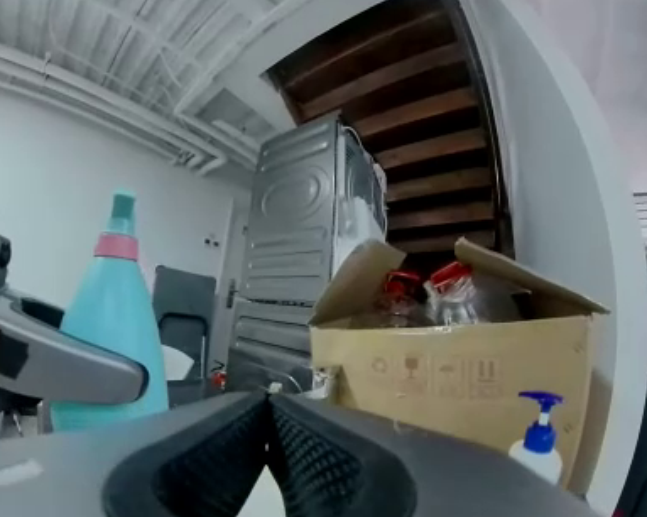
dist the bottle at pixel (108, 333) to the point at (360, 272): 57.4 centimetres
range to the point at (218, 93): 183.9 centimetres
